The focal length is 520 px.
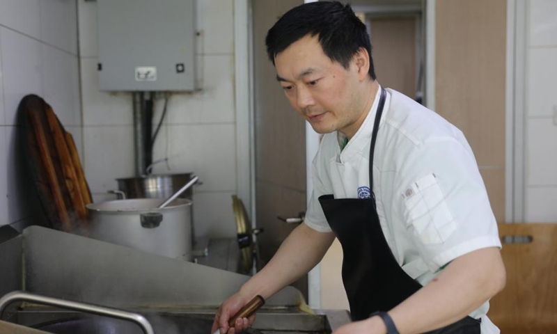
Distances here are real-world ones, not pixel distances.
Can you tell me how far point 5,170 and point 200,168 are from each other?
1078 millimetres

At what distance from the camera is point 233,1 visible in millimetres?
2594

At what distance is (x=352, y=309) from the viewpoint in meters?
1.24

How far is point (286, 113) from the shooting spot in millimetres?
2150

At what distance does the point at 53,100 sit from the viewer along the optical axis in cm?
219

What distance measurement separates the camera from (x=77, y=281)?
1.41 meters

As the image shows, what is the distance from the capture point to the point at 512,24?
252 cm

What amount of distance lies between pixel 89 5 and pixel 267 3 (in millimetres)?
900

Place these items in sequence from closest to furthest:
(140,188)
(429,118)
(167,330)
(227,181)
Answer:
(429,118)
(167,330)
(140,188)
(227,181)

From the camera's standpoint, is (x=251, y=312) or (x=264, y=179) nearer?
(x=251, y=312)

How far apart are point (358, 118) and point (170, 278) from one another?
0.70m

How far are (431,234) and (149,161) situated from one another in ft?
6.39

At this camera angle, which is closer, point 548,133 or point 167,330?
point 167,330

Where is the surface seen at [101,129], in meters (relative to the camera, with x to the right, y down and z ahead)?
(-0.89, -0.19, 2.59)

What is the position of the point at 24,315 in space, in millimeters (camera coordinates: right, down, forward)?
(-642, 376, 1305)

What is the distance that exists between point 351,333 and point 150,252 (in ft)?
2.71

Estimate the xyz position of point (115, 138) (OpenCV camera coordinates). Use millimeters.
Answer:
(-823, -142, 2600)

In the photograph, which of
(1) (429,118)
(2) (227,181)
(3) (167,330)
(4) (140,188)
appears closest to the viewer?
(1) (429,118)

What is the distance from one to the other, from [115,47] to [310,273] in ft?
4.56

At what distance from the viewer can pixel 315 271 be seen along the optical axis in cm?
190

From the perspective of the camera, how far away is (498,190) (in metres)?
2.59

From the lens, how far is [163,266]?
1.40 meters
